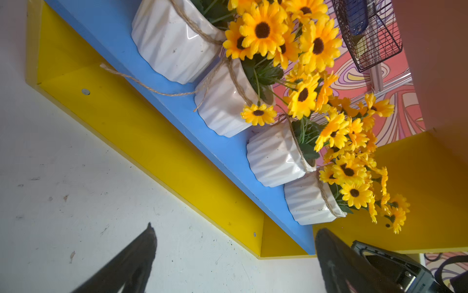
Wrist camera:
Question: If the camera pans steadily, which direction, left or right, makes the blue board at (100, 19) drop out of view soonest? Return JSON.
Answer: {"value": "right"}

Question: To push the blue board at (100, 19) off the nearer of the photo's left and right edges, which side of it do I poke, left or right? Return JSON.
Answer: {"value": "right"}

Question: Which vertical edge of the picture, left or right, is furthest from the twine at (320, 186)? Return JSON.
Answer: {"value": "left"}

